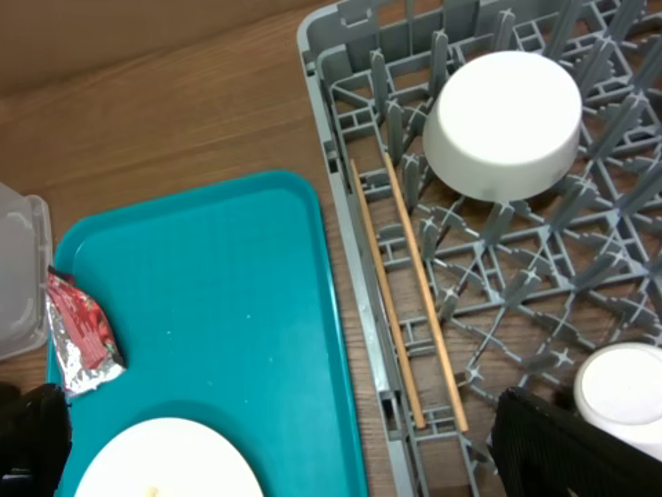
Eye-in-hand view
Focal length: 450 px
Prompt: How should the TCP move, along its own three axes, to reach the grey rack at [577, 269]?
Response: right 23.6 cm, down 9.3 cm, forward 24.6 cm

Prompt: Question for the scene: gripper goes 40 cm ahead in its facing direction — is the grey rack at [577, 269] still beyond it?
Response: no

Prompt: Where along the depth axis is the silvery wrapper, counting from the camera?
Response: 44.0 cm

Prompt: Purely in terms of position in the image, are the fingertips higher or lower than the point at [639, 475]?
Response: higher

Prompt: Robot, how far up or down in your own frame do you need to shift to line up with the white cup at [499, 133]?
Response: up 1.2 cm

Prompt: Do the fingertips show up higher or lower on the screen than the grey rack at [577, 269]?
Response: lower

